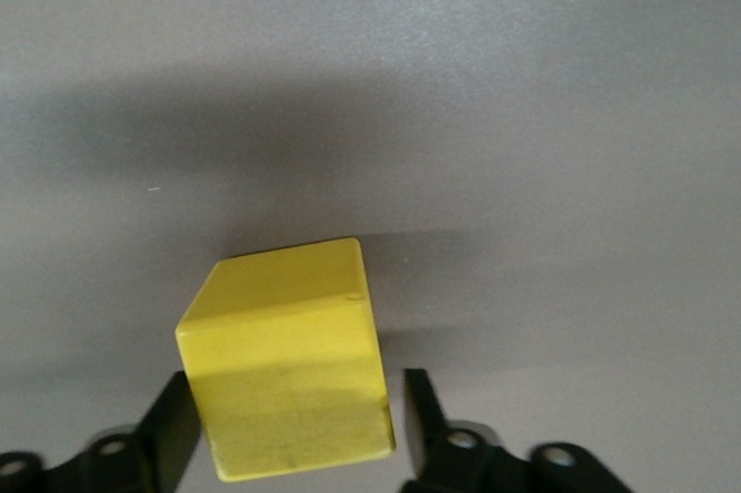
The distance separating the yellow block at pixel <277, 342> from the fingertips is 0.051 m.
